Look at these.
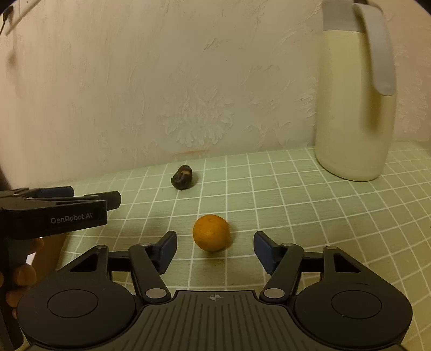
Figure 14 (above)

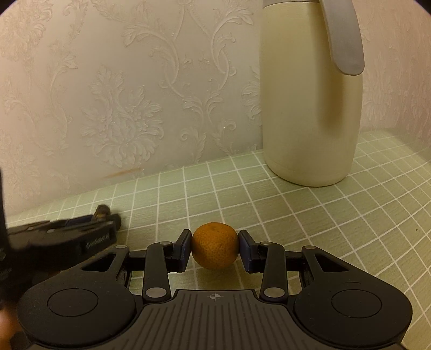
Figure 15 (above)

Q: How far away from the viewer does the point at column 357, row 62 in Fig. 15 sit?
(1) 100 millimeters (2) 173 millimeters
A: (1)
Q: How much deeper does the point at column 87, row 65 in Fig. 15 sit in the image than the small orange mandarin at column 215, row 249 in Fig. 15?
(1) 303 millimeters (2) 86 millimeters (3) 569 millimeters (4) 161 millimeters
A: (2)
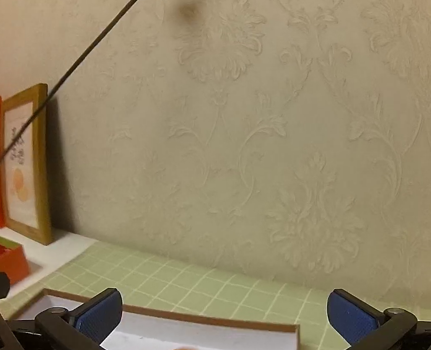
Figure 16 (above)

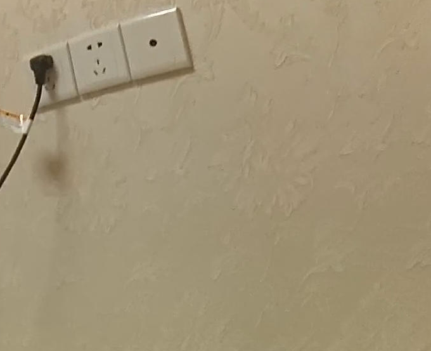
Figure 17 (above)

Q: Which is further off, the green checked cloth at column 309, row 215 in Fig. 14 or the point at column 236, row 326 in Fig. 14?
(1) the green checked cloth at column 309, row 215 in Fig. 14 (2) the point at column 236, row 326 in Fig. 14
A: (1)
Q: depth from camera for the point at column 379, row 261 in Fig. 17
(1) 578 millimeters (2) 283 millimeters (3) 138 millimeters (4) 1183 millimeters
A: (1)
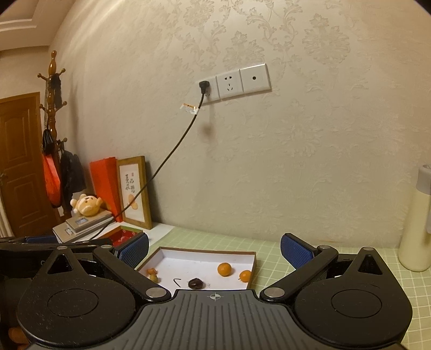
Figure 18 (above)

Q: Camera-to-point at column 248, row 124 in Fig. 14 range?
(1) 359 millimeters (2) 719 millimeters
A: (1)
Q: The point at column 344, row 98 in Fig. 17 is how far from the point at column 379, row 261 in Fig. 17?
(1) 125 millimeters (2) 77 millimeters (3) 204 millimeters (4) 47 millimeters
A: (3)
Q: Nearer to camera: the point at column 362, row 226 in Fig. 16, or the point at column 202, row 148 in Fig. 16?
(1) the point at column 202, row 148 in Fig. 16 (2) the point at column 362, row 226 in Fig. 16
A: (2)
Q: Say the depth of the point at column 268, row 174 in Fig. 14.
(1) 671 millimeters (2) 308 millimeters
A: (2)
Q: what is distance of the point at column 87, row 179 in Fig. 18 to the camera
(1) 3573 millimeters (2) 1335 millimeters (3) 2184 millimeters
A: (2)
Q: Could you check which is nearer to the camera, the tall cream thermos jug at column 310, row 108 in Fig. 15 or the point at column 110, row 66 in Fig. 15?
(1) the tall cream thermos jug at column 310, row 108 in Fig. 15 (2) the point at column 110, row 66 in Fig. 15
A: (1)
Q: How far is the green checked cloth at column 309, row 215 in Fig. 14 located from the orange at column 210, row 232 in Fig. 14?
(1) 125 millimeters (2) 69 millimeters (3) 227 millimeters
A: (1)
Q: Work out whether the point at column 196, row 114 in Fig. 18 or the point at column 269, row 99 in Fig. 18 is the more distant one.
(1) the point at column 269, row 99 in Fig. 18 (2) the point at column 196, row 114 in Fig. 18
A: (2)
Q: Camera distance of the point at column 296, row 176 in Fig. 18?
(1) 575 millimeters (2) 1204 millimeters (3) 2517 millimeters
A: (1)
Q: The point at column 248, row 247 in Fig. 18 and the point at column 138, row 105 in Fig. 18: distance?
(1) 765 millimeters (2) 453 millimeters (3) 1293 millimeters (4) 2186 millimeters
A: (1)
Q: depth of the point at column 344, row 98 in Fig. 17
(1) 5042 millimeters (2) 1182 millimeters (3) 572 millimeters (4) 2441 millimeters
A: (3)
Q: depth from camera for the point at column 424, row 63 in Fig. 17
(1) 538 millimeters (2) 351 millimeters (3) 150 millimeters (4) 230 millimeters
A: (1)
